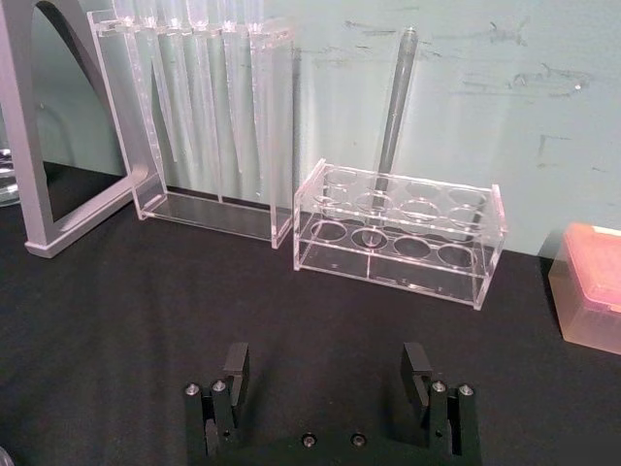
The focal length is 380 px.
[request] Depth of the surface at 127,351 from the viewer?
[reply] Maybe 10.0 inches.
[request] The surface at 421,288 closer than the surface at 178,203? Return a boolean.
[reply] True
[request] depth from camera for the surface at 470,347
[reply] Approximately 10.4 inches.
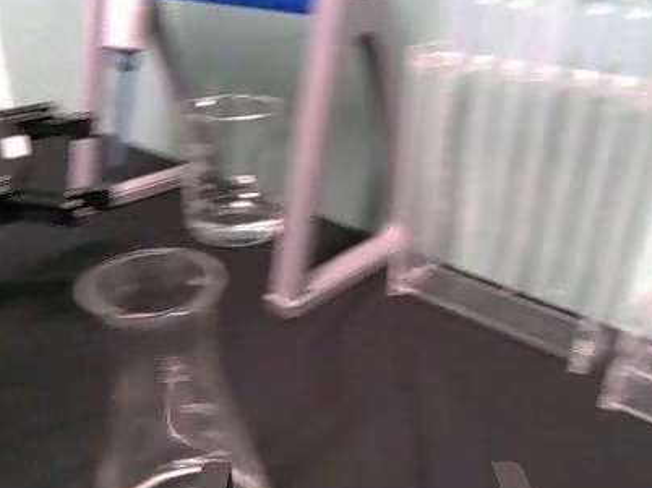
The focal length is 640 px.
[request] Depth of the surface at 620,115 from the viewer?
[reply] Maybe 16.1 inches.
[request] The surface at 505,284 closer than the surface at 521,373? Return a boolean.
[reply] False
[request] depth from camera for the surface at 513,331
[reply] Approximately 17.6 inches.
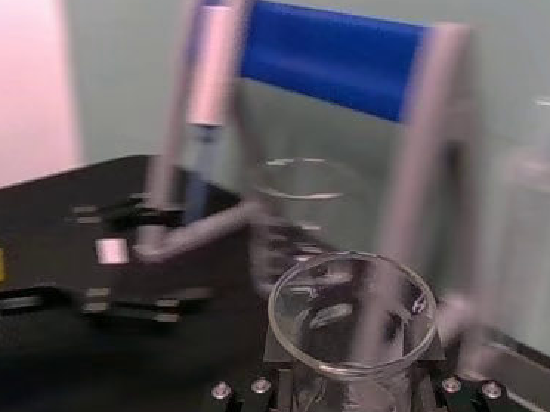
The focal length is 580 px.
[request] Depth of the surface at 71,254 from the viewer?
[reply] Maybe 14.8 inches.
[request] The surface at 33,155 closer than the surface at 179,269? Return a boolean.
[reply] False
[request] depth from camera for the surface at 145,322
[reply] Approximately 14.5 inches.
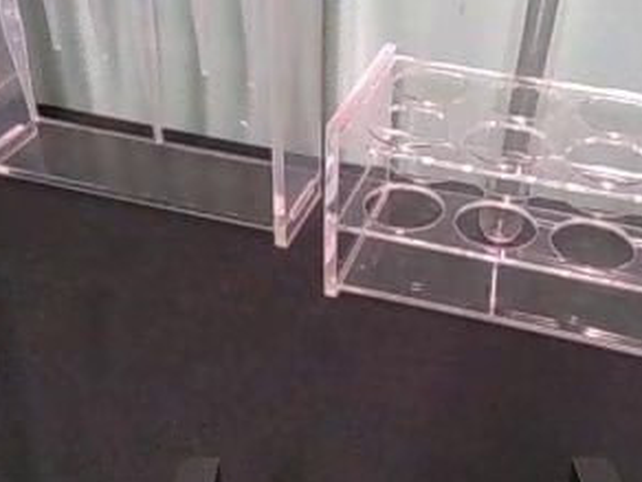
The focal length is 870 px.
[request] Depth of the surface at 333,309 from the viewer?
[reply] Maybe 12.8 inches.
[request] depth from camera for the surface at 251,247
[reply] Approximately 14.0 inches.
